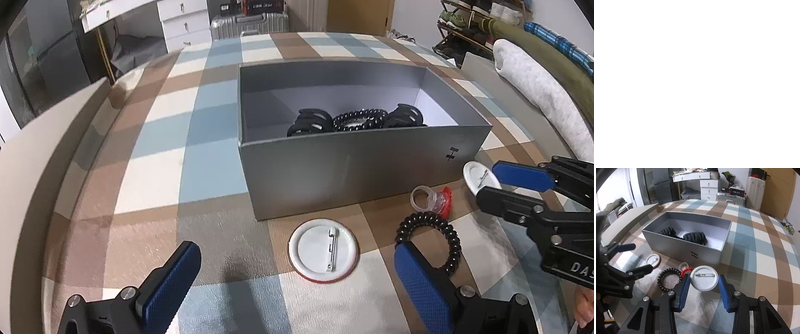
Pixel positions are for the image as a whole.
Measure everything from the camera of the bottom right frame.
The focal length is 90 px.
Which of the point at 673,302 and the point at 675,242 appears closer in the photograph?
the point at 673,302

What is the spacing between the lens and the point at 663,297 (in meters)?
0.07

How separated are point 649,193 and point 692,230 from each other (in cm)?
268.3

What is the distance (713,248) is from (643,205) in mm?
3140

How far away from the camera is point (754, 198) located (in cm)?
103.7

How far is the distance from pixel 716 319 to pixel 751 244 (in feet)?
0.65

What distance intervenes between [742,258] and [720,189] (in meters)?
1.78

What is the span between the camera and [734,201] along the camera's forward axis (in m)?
1.10

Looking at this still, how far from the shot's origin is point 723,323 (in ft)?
0.31

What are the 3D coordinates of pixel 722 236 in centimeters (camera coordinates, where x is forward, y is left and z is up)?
(20.0, -5.9, 3.5)

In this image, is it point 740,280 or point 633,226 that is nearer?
point 740,280

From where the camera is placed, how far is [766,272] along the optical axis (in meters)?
0.14

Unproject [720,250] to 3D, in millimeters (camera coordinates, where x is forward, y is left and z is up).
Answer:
(110, -29, 0)

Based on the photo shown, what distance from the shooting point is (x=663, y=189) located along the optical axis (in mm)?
1543

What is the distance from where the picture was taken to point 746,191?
1102 millimetres

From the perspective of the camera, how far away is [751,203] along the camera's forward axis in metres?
1.13

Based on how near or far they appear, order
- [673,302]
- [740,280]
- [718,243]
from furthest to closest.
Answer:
[718,243] > [740,280] > [673,302]
